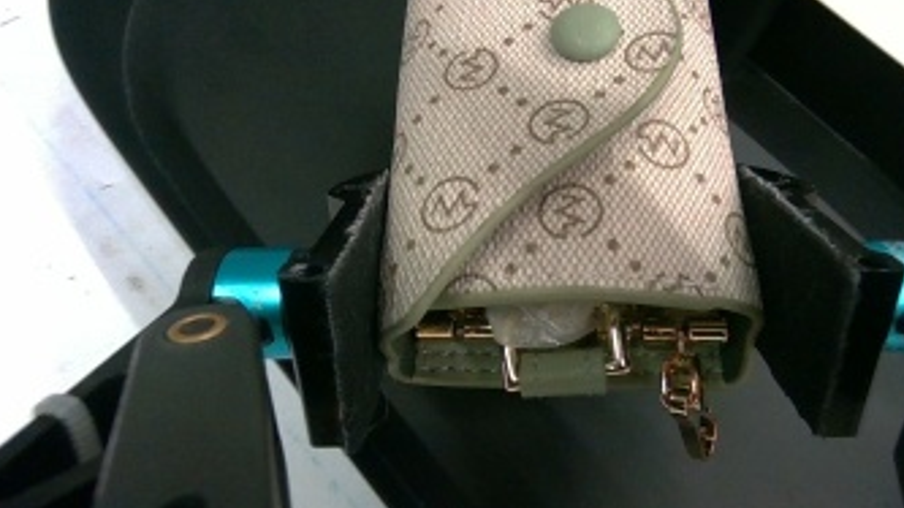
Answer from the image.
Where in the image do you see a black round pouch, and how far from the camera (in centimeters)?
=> black round pouch not visible
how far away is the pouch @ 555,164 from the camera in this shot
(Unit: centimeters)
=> 8.5
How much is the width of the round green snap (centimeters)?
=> 1.1
